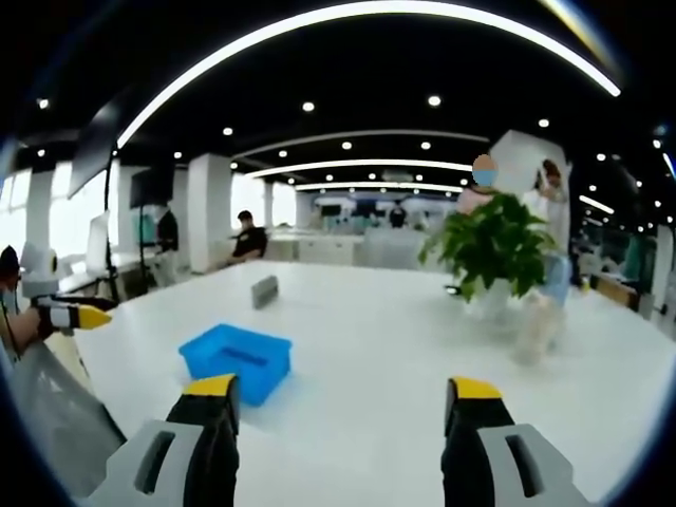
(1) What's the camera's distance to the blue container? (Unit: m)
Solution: 0.35
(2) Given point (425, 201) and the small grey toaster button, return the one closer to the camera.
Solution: No small grey toaster button in view
